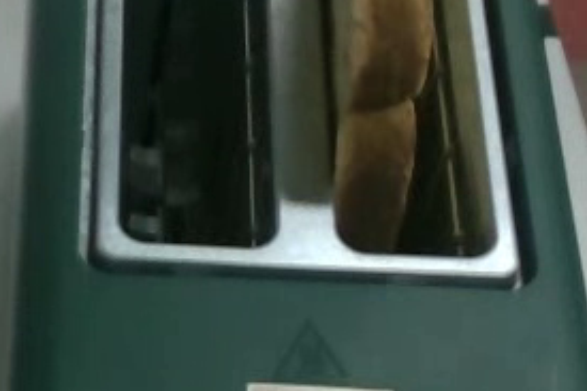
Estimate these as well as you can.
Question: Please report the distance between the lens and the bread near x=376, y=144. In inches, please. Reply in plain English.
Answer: Along the camera's viewing axis, the bread near x=376, y=144 is 11.2 in out.

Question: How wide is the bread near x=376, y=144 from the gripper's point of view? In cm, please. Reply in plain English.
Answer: The true width of the bread near x=376, y=144 is 1.6 cm.

